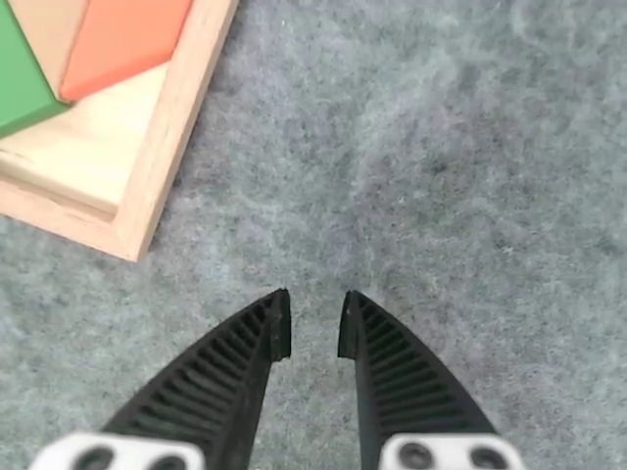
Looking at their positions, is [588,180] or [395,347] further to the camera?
[588,180]

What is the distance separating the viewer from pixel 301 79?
13.8cm

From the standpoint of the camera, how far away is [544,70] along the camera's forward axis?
13.9 cm

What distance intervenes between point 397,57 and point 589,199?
78 mm

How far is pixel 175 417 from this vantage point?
0.271ft

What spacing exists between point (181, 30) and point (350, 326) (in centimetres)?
9.5

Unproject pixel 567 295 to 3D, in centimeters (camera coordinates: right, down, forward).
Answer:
(8.7, 2.2, 15.0)

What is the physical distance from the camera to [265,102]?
13.9cm

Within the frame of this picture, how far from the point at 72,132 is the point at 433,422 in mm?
126

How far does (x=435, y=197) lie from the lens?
14.4 cm

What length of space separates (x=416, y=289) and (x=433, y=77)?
0.222 ft

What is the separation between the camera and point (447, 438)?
77mm

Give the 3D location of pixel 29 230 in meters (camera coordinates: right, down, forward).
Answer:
(-0.088, 0.000, 0.141)

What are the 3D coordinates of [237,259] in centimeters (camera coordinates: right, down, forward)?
(-2.3, 1.0, 14.4)

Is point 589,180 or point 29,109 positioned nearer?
point 29,109

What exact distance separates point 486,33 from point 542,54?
0.062ft

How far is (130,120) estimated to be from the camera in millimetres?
134

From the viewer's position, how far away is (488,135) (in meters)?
0.142

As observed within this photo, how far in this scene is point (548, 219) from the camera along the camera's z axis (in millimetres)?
146

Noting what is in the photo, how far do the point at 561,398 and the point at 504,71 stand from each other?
112 millimetres

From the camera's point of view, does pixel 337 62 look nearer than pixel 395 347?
No
